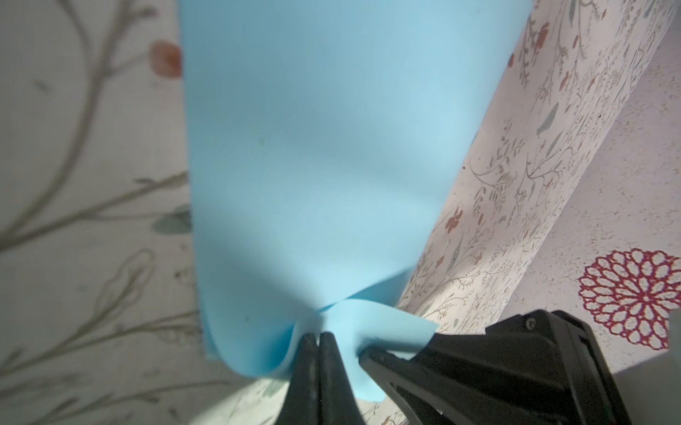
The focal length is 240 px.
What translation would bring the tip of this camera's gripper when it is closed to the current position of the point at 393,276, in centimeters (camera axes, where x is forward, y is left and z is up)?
(2.6, -3.8, 1.9)

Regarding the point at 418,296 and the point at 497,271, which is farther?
the point at 497,271

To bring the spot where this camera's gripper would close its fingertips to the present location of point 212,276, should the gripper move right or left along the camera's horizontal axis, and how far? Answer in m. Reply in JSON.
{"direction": "left", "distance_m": 0.026}

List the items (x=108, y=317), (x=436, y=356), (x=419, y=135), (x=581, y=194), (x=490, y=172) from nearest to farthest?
1. (x=108, y=317)
2. (x=419, y=135)
3. (x=436, y=356)
4. (x=490, y=172)
5. (x=581, y=194)

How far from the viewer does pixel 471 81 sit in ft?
0.304

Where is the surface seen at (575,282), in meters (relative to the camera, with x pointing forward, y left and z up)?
(0.517, -0.555, -0.146)

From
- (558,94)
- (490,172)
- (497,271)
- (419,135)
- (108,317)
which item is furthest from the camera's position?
(497,271)

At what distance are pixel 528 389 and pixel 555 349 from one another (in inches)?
0.83

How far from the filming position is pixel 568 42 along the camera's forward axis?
0.464ft

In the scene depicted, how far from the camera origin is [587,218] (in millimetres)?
501

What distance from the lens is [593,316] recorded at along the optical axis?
49.8 centimetres

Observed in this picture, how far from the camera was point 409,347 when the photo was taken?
0.115 metres

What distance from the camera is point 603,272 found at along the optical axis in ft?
1.601

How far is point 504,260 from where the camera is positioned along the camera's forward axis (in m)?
0.307

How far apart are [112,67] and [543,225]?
1.857 ft

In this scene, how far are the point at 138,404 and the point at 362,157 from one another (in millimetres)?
86

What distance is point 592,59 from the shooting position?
0.187 m

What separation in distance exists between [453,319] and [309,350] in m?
0.239

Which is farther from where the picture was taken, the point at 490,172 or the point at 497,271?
the point at 497,271

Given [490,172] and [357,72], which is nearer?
[357,72]

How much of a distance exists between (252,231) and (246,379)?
55mm

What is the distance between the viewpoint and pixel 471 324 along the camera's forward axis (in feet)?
1.161

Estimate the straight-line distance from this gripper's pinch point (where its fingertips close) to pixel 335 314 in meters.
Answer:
0.013

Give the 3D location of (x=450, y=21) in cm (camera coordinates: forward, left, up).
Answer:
(7.3, -4.0, 5.4)

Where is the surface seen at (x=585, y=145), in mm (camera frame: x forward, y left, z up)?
(346, -387, 88)

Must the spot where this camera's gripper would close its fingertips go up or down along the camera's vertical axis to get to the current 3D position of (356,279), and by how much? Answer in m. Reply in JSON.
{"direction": "up", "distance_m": 0.024}

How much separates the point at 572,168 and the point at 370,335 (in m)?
0.439
